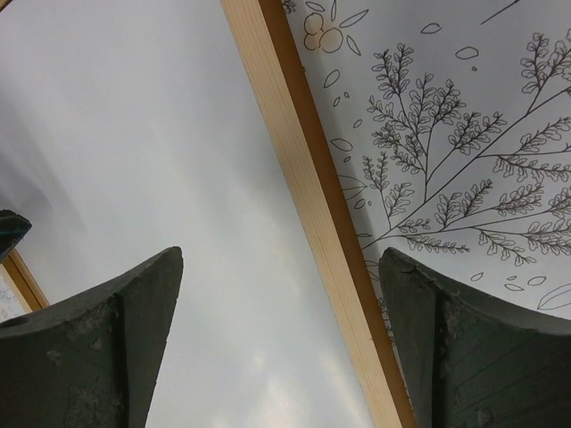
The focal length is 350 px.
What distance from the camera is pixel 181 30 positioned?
6.47 inches

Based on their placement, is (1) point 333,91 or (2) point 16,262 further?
(2) point 16,262

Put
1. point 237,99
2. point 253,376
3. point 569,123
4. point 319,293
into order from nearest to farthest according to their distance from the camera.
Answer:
point 569,123 < point 237,99 < point 319,293 < point 253,376

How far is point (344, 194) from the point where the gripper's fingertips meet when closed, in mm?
43

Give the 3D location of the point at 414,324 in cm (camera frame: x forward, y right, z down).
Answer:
(11.2, 4.2, 3.5)

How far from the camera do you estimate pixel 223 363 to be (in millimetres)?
259

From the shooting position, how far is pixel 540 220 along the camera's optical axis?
0.132 metres

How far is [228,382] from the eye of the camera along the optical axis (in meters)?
0.266

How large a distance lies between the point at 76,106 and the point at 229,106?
114 millimetres

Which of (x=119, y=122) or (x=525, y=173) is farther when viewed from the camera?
(x=119, y=122)

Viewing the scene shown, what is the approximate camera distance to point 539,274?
0.459ft

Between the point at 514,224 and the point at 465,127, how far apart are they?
0.043 m

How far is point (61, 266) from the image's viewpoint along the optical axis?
30.7 cm

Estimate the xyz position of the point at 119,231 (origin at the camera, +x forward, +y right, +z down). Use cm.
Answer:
(24.8, -11.7, 1.1)

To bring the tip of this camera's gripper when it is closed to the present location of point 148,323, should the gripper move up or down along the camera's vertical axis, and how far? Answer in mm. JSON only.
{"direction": "down", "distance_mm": 18}

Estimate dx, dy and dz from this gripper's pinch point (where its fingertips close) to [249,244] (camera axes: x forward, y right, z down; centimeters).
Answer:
(5.1, -1.8, -0.1)

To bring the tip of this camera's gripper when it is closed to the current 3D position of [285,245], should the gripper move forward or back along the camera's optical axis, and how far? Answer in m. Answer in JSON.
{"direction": "forward", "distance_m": 0.040}

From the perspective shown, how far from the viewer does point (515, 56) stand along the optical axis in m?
0.116

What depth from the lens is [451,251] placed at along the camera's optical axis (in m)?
0.151

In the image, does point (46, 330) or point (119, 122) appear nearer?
point (46, 330)

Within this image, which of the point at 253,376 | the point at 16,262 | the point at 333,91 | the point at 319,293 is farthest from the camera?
the point at 16,262

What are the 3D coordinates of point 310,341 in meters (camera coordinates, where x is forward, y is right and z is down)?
(0.210, 0.016, 0.076)

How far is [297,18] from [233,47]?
33 millimetres

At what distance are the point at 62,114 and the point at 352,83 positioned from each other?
0.192m

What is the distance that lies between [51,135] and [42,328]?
0.711ft

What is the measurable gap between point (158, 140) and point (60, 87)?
0.260 ft

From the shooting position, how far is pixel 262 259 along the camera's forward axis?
0.201 m
